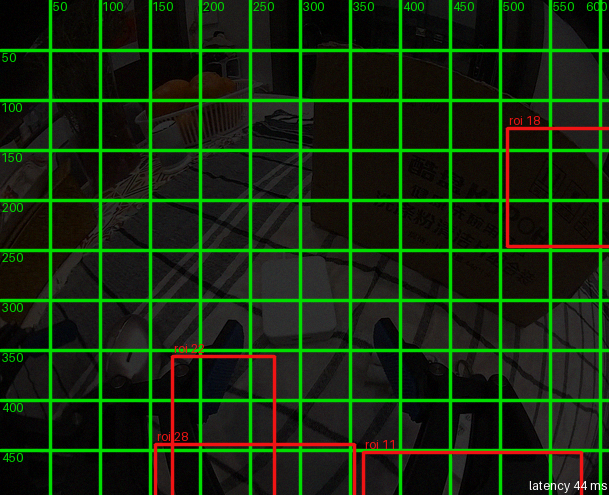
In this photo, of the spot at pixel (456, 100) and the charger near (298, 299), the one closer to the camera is the spot at pixel (456, 100).
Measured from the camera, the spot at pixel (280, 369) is 14 cm away.
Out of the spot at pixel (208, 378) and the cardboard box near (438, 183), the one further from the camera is the cardboard box near (438, 183).
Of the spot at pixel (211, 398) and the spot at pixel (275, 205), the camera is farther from the spot at pixel (275, 205).
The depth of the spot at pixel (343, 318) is 16 cm.
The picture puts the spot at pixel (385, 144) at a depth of 12 cm.
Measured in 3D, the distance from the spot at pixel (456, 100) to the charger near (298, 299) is 14 cm.
